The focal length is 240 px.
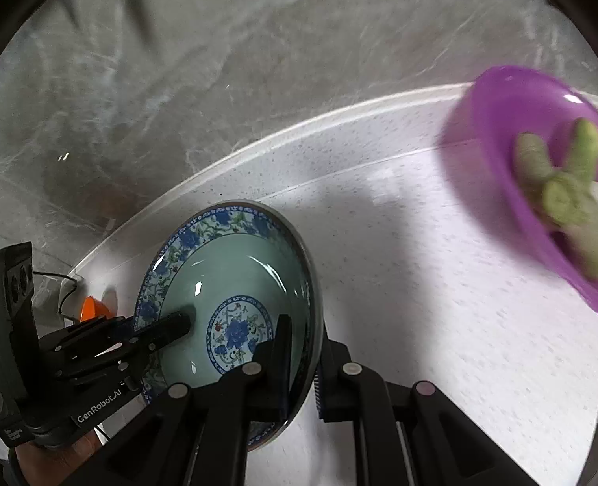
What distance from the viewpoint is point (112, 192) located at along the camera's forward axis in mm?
220

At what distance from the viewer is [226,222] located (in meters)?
0.154

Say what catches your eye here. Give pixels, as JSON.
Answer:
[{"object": "purple bowl", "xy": [494, 146]}]

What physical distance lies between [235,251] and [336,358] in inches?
4.07

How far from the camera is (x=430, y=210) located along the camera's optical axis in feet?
0.561

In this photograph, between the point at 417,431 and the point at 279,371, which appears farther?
the point at 279,371

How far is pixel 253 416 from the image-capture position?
0.060 meters

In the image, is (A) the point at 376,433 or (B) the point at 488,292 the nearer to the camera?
(A) the point at 376,433

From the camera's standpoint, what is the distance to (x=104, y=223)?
0.267 m

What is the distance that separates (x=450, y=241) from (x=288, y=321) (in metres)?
0.133

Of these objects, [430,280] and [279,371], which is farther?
[430,280]

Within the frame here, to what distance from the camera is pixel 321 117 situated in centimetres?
18.2

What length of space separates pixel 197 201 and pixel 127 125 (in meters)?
0.118

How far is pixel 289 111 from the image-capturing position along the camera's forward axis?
0.178m

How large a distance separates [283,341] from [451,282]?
127 millimetres

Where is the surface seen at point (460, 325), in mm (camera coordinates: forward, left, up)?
(132, -113, -55)

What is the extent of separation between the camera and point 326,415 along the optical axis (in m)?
0.060

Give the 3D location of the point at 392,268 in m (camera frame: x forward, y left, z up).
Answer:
(0.168, -0.069, -0.018)
